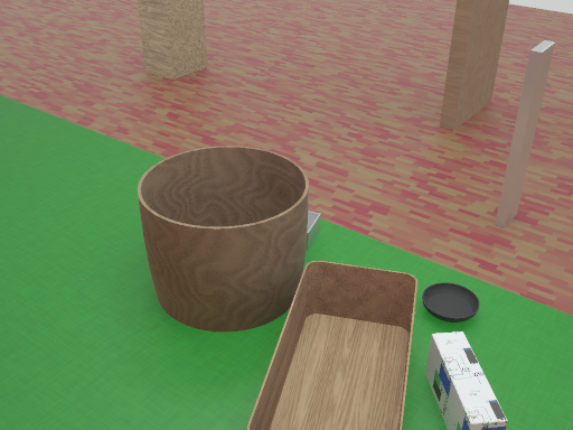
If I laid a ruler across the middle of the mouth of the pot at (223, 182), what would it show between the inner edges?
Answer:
about 7.0 inches
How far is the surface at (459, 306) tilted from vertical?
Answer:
about 90 deg
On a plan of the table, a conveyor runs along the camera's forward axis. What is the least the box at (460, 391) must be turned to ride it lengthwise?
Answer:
about 6 deg
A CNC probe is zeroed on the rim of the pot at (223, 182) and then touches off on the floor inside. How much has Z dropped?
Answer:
about 5.4 inches
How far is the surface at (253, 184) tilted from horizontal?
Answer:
about 89 deg
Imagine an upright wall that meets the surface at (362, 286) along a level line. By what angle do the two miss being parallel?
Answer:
about 0 deg
